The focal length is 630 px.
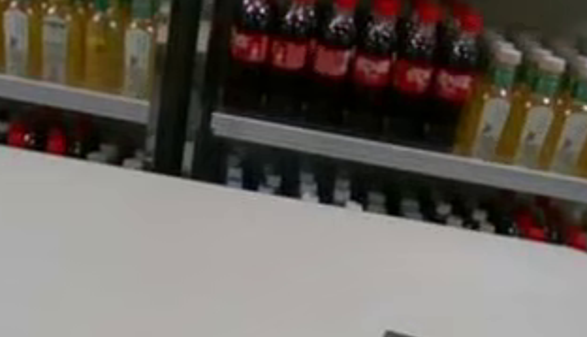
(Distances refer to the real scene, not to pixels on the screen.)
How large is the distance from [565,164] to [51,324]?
99.6cm

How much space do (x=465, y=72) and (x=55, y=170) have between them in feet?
2.459

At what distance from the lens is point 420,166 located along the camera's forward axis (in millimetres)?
1111

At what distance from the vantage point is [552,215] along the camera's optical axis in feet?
4.249

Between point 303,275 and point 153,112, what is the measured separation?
0.610 metres

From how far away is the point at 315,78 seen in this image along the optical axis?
43.58 inches

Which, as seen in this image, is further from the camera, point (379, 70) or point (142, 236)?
point (379, 70)

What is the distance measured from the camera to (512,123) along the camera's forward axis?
1123mm

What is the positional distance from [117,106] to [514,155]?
0.703m

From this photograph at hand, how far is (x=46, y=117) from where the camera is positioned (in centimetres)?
123.9

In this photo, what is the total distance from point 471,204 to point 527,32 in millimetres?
359

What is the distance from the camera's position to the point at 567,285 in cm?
56.4

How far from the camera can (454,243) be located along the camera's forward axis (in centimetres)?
59.8

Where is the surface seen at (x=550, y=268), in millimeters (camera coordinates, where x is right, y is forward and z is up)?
(237, 590, -93)

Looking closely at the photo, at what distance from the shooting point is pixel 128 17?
1.100 m

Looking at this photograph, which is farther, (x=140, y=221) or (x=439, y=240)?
(x=439, y=240)

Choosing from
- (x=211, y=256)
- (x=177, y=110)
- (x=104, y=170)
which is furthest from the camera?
(x=177, y=110)

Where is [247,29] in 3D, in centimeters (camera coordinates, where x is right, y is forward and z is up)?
(-8.0, 106.9, 23.2)

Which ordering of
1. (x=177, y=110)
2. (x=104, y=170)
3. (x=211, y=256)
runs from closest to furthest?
(x=211, y=256) < (x=104, y=170) < (x=177, y=110)

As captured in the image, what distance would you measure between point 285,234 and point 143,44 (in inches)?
25.86

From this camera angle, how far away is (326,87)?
1110 mm

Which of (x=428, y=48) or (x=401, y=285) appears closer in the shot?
(x=401, y=285)

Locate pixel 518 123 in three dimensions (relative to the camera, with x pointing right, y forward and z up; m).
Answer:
(0.387, 1.118, 0.076)
